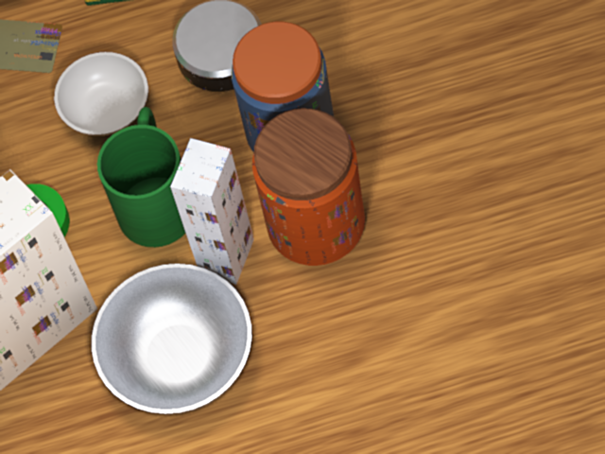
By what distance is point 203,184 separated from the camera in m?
1.502

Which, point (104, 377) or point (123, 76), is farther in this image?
point (123, 76)

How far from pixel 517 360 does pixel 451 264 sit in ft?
0.351

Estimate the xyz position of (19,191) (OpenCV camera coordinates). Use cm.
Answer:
(-22.6, -2.8, 149.0)

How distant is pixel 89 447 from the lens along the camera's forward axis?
1.596 m

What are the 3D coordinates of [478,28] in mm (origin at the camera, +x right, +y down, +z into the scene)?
(164, -185, 1743)

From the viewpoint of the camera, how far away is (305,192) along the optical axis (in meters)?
1.528

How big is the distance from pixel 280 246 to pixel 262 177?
0.374 feet

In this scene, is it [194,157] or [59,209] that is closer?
[194,157]

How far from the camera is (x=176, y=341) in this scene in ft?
5.339

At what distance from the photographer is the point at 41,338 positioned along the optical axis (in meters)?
1.613

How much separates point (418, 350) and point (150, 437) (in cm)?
24.1

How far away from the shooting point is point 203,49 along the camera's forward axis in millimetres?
1719

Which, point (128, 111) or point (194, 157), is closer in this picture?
point (194, 157)

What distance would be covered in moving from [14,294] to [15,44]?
1.126ft

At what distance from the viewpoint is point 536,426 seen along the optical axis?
1569 millimetres

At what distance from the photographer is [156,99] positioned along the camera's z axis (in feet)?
5.712
